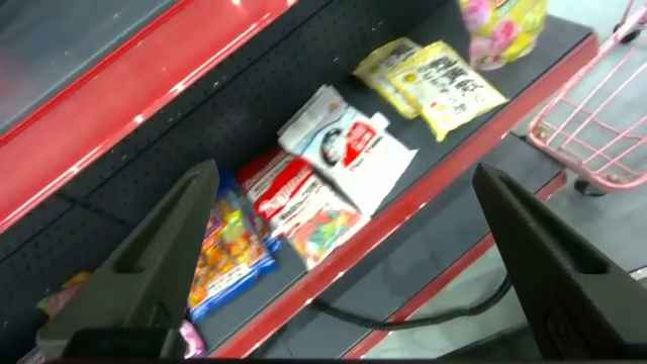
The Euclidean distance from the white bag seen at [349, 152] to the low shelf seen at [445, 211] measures 48 cm.
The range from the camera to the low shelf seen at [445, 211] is 92 cm.
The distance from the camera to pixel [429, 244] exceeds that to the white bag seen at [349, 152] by 33 cm.
